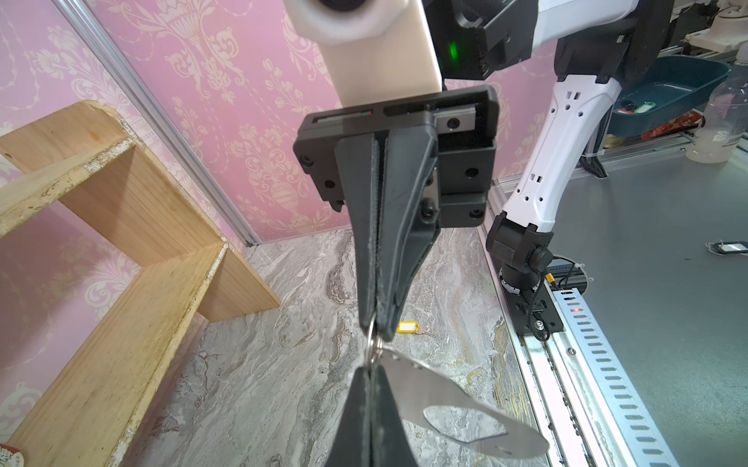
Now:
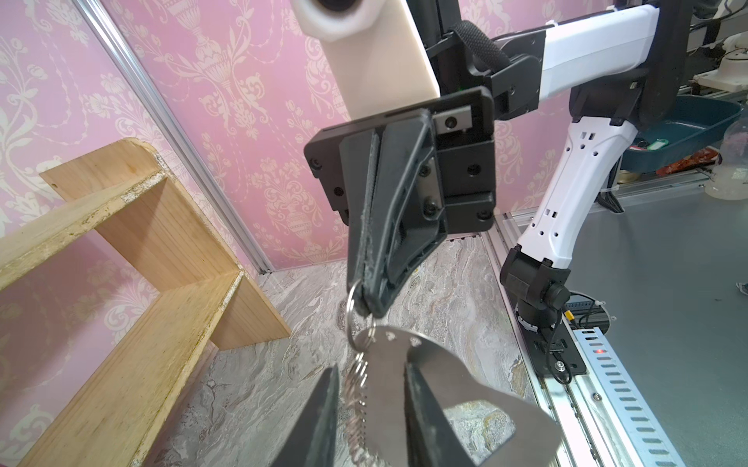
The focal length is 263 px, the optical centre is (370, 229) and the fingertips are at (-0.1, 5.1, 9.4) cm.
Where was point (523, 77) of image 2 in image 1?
[519, 20]
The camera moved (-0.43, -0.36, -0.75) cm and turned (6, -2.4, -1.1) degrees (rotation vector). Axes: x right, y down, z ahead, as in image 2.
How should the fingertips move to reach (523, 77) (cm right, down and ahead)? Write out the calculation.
Same point in image 1: (519, 20)
Lens distortion: small, but non-square pixels can throw off triangulation
Depth ≈ 20.3 cm
Right of the camera ≈ 11.9 cm
Down from the camera ≈ -11.0 cm
From the fingertips = (right, down, depth) - fingertips = (11.9, -11.0, 20.3) - (-0.1, 5.1, 9.4) = (12.0, -16.1, 10.9) cm
Between the fingers? no
